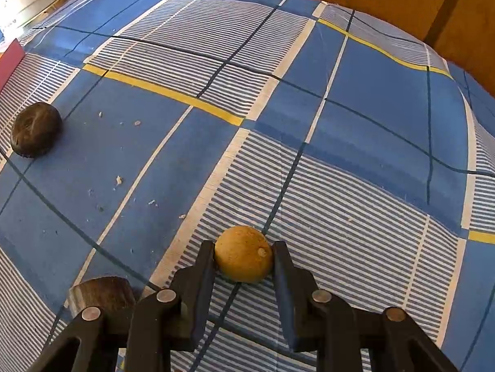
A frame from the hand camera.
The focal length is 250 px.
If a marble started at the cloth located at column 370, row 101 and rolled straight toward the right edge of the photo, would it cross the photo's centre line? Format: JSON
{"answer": "no"}
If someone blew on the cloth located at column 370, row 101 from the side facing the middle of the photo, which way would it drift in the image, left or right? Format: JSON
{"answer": "right"}
